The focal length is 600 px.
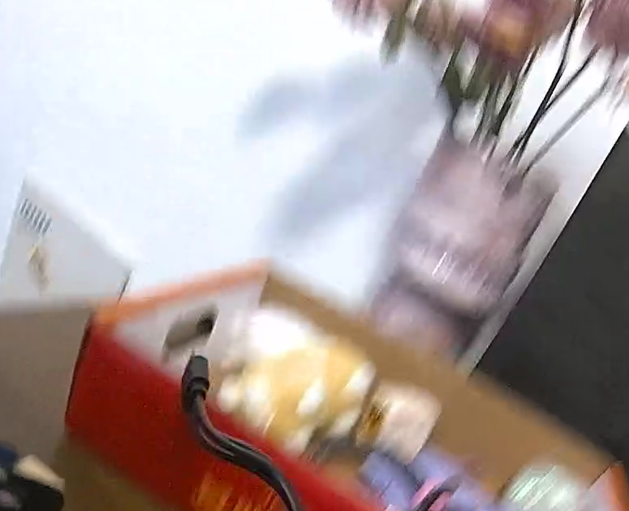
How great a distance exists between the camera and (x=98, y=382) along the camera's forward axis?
27.6 centimetres

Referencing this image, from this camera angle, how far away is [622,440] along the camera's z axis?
1.441 feet

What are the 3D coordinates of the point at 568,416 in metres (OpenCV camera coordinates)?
(0.218, 0.128, 0.468)

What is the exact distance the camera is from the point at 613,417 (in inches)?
17.56

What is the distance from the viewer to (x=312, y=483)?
9.53 inches

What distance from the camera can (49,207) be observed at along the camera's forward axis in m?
1.086

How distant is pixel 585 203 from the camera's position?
0.478 metres

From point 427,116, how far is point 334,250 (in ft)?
0.647

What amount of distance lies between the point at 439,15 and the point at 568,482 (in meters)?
0.406

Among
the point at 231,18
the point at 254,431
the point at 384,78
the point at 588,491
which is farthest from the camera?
the point at 231,18

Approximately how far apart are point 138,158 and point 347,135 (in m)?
0.387

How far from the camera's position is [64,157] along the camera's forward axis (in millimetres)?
1075

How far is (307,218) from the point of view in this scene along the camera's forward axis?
0.762 m

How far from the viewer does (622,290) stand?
0.457m

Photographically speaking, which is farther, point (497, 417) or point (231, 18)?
point (231, 18)

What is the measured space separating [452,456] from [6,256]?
108.0 cm

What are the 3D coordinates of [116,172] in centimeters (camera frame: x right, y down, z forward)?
(-32.9, -14.9, 97.9)

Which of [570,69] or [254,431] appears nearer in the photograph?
[254,431]

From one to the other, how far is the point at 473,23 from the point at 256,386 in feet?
1.030

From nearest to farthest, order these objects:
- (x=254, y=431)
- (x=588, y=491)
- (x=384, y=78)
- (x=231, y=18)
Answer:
(x=254, y=431)
(x=588, y=491)
(x=384, y=78)
(x=231, y=18)

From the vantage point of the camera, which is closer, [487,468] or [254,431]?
[254,431]

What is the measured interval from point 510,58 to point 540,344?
239mm

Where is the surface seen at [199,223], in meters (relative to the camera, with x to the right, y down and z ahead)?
(-0.165, -0.050, 0.867)
